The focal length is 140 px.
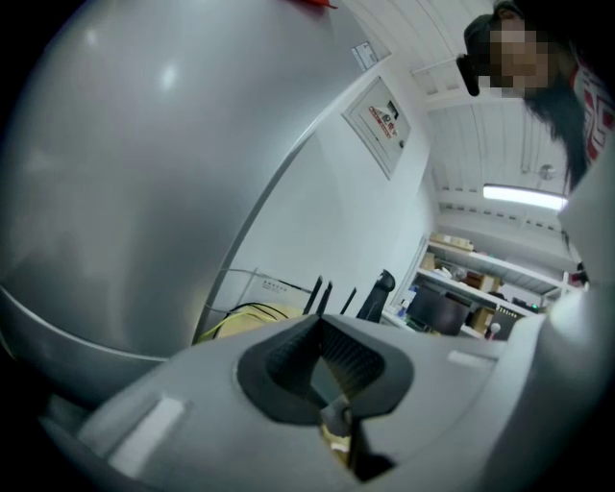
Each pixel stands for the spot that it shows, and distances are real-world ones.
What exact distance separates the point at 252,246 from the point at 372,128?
784 mm

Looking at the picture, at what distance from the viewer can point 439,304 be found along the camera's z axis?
1.045 metres

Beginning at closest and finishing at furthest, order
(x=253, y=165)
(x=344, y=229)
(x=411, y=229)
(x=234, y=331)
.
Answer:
(x=253, y=165) → (x=234, y=331) → (x=344, y=229) → (x=411, y=229)

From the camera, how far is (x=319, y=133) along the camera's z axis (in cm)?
48.4

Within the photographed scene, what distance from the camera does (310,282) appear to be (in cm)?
64.0

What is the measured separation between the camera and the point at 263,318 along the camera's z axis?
382mm

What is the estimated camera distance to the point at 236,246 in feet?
1.528

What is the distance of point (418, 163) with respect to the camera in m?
0.870

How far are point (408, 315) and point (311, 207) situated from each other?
1.473 metres

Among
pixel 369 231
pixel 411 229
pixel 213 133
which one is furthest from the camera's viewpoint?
pixel 411 229

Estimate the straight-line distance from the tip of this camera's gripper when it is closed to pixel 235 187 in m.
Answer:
0.161

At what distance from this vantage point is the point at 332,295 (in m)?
0.732

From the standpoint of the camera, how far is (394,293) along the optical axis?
61.27 inches

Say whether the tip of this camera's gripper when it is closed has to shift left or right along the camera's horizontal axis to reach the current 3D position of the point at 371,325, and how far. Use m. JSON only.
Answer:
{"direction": "right", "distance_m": 0.031}

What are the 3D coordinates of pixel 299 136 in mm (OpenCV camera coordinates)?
(-16, -151, 179)

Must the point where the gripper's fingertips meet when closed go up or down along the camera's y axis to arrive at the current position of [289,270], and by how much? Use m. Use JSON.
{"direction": "down", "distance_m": 0.058}

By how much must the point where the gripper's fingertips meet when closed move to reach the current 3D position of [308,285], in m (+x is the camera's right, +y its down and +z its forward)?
(-0.015, 0.142, 0.530)

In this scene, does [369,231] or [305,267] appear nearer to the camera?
[305,267]

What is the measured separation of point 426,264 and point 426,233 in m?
0.441

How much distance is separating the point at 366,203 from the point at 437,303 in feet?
4.181

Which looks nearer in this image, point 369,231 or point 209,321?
point 209,321

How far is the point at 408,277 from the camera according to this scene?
1558 mm

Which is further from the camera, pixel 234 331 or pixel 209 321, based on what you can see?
pixel 209 321

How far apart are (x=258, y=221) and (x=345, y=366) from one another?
0.468 meters

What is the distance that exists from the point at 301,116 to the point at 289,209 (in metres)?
0.355

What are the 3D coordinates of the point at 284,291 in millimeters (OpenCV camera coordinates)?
(-105, 201, 573)

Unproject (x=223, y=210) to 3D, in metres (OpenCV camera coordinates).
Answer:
(-0.104, -0.038, 0.156)
